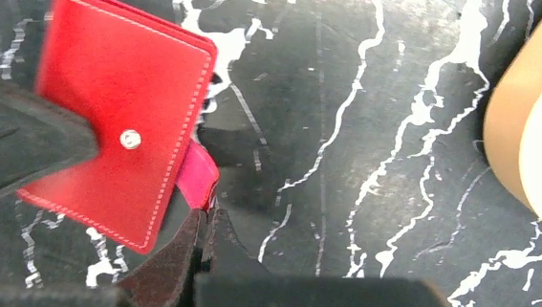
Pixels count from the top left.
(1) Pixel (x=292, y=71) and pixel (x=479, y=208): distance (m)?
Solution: roughly 0.102 m
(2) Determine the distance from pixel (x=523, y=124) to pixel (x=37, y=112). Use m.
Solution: roughly 0.168 m
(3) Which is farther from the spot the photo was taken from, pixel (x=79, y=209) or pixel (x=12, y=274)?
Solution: pixel (x=12, y=274)
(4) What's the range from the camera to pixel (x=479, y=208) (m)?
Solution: roughly 0.191 m
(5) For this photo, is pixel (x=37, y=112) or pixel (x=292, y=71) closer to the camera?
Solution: pixel (x=37, y=112)
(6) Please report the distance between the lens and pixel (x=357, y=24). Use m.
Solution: roughly 0.175 m
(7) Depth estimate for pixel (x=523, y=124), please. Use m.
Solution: roughly 0.139 m
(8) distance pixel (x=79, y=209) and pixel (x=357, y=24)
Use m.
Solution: roughly 0.149 m
